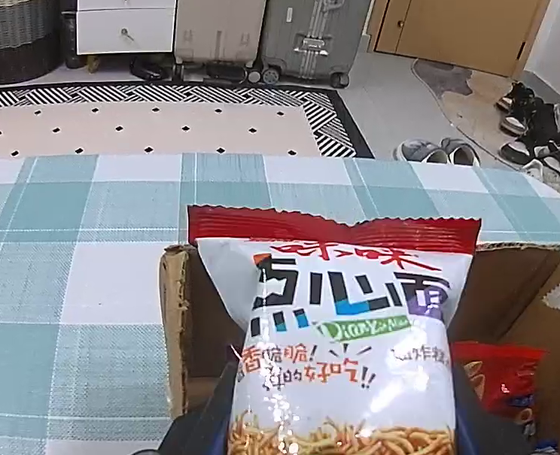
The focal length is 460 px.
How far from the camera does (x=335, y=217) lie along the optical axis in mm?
370

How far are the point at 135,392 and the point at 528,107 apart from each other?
1.89m

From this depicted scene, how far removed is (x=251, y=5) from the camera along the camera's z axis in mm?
1410

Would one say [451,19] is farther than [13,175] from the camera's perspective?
Yes

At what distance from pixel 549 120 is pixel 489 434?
186.0 centimetres

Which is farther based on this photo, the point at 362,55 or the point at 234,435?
the point at 362,55

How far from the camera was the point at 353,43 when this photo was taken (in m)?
1.53

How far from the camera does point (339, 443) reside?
0.280 feet

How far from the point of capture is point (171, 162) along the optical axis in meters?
0.40

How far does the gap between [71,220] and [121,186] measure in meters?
0.05

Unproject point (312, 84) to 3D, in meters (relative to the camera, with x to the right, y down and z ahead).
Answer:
(0.109, -0.520, 1.628)

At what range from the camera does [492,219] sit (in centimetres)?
40.0

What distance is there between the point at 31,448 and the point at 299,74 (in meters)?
1.54

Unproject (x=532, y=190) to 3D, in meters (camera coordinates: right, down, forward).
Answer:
(0.277, -0.044, 0.459)

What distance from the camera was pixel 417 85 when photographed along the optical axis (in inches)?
72.28

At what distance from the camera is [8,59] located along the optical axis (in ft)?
4.45

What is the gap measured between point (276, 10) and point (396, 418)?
1543 mm

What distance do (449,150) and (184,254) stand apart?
1.26m

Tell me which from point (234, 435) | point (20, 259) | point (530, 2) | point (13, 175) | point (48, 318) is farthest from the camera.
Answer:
point (530, 2)

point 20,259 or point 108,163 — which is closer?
point 20,259

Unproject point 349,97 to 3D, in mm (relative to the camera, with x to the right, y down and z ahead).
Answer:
(241, -471, 1614)

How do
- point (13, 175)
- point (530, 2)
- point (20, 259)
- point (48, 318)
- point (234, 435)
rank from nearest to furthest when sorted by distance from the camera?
point (234, 435) → point (48, 318) → point (20, 259) → point (13, 175) → point (530, 2)

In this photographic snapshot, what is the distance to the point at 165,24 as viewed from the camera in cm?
141.8
